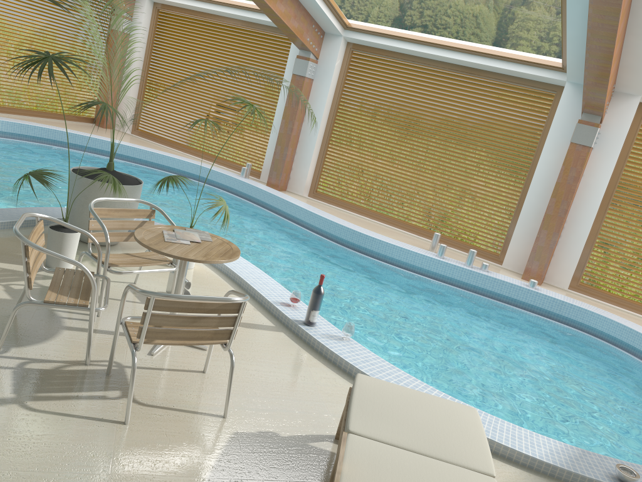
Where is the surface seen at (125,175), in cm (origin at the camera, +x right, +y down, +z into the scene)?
(-192, -64, 545)

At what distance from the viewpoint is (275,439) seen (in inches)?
121

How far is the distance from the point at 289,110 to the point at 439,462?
8776mm

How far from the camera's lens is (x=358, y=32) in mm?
9998

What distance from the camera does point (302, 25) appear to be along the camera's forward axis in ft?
31.6

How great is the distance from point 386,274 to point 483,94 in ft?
12.6

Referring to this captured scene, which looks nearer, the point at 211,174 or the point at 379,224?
the point at 379,224

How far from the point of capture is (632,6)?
237 inches

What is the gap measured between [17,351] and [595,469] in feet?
11.8

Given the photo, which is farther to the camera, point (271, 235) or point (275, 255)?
point (271, 235)

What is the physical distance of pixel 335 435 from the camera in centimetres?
325

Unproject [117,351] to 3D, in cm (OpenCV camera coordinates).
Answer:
(-129, 70, 353)

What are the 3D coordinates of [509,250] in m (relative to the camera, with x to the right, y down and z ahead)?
(3.08, 0.15, 9.09)

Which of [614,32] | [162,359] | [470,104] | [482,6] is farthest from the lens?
[482,6]

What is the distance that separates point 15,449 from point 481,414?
2808 mm

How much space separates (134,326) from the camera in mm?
3124

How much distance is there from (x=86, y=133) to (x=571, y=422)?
9941 millimetres

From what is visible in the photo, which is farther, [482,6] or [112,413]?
[482,6]

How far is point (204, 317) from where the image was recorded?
9.74ft

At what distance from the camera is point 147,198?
8.67 meters

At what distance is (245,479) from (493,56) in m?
8.04

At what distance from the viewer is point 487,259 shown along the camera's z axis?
9493 mm

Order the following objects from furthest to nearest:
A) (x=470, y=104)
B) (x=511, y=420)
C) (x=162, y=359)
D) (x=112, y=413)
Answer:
(x=470, y=104) → (x=511, y=420) → (x=162, y=359) → (x=112, y=413)
